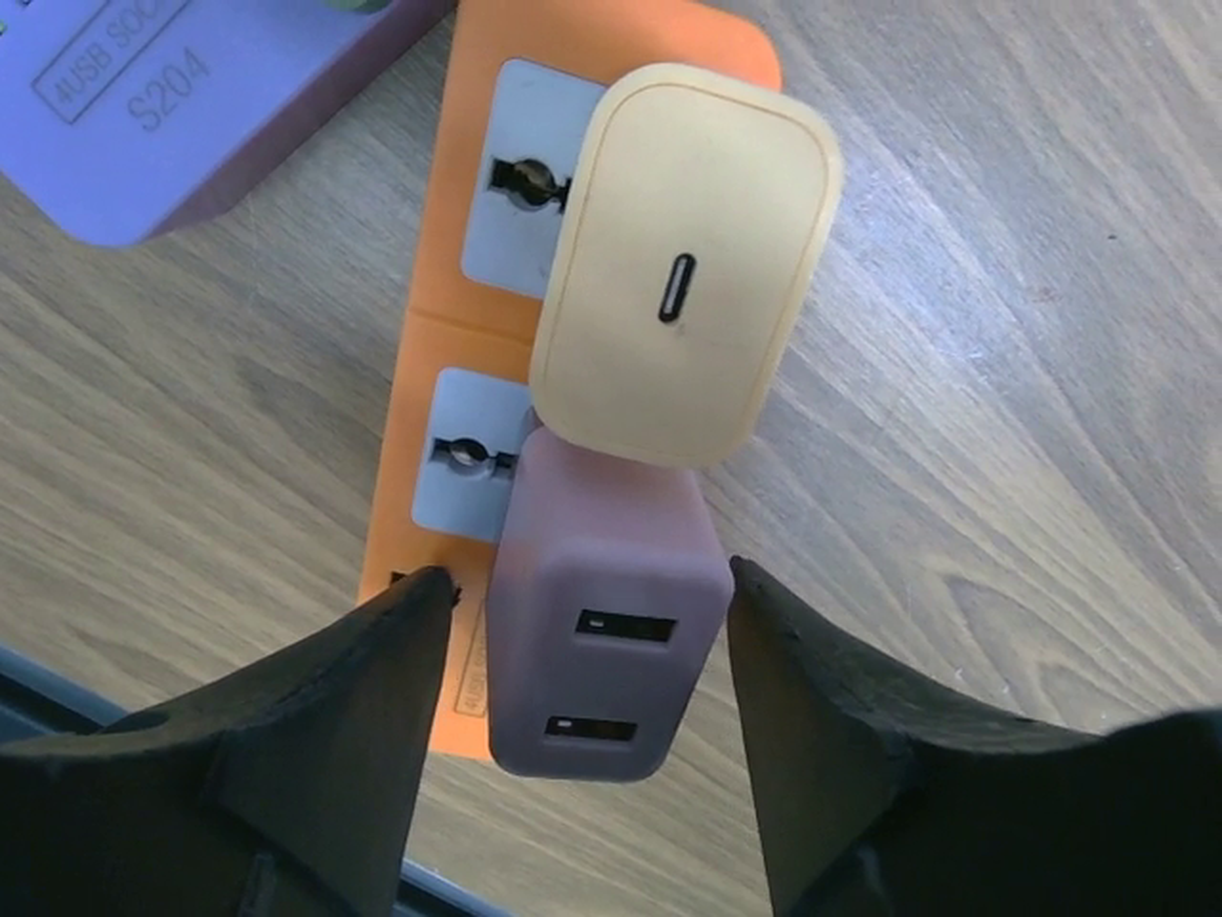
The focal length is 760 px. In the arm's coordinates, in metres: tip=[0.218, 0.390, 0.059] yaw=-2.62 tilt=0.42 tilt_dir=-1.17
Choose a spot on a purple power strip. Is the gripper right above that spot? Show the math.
Purple power strip: at (149, 109)
Going straight down, the gripper lands at: (588, 561)
Gap right in the image ≈ -0.063 m
Gap up in the image ≈ 0.083 m
Image right, in the arm's axes = (cos(yaw), sin(yaw)) = (cos(-2.62), sin(-2.62)) = (-0.867, -0.498)
Image up, in the arm's axes = (-sin(yaw), cos(yaw)) = (0.498, -0.867)
Move = gap right × image right + gap up × image up = -0.063 × (-0.867, -0.498) + 0.083 × (0.498, -0.867) = (0.096, -0.041) m
New position = tip + move = (0.218, 0.390) + (0.096, -0.041) = (0.314, 0.349) m
Distance to move = √(0.096² + (-0.041)²) = 0.104 m
Lined up (within 0.02 m)? 0.104 ≥ 0.02, so no
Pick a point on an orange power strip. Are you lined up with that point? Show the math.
Orange power strip: at (464, 323)
Going straight down, the gripper lands at: (588, 561)
Gap right in the image ≈ -0.020 m
Gap up in the image ≈ 0.048 m
Image right, in the arm's axes = (cos(yaw), sin(yaw)) = (cos(-2.62), sin(-2.62)) = (-0.867, -0.498)
Image up, in the arm's axes = (-sin(yaw), cos(yaw)) = (0.498, -0.867)
Move = gap right × image right + gap up × image up = -0.020 × (-0.867, -0.498) + 0.048 × (0.498, -0.867) = (0.041, -0.032) m
New position = tip + move = (0.218, 0.390) + (0.041, -0.032) = (0.259, 0.358) m
Distance to move = √(0.041² + (-0.032)²) = 0.052 m
Lined up (within 0.02 m)? 0.052 ≥ 0.02, so no
